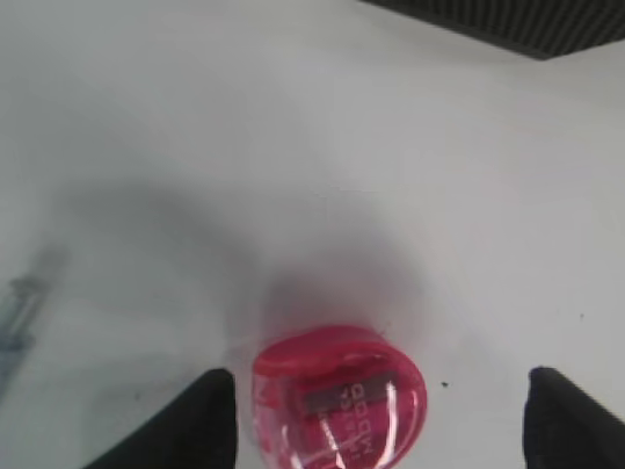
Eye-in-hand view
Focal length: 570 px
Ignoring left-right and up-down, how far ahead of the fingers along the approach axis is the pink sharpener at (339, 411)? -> 0.009 m.
